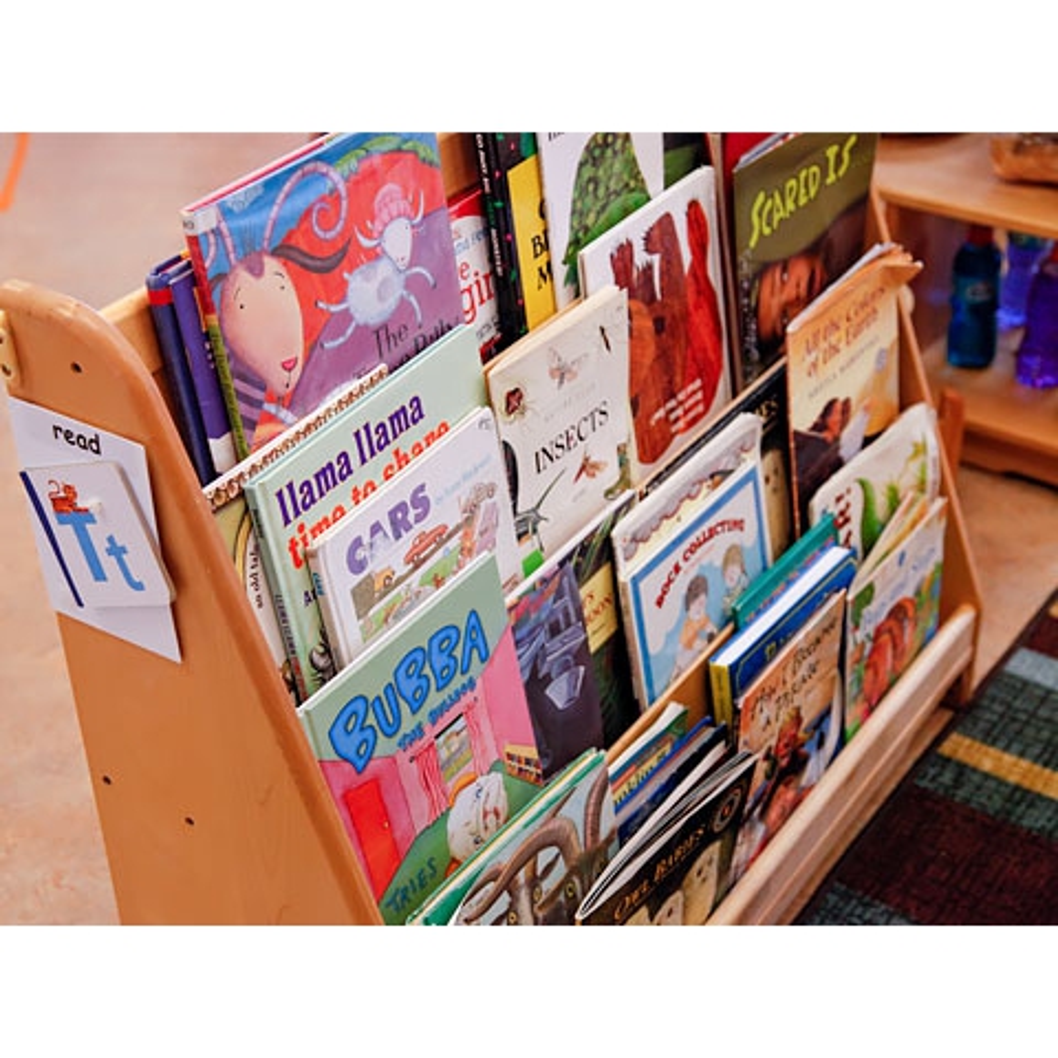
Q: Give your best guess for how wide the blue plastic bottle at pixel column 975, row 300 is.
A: 0.05 m
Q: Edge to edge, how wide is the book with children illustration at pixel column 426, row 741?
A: 0.18 m
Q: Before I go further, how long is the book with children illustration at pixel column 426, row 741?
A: 0.28 m
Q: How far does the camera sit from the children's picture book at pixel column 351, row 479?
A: 1.68 m
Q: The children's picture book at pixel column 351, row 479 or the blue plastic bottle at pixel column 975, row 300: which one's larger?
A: the children's picture book
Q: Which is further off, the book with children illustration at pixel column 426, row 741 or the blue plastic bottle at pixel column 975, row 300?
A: the blue plastic bottle
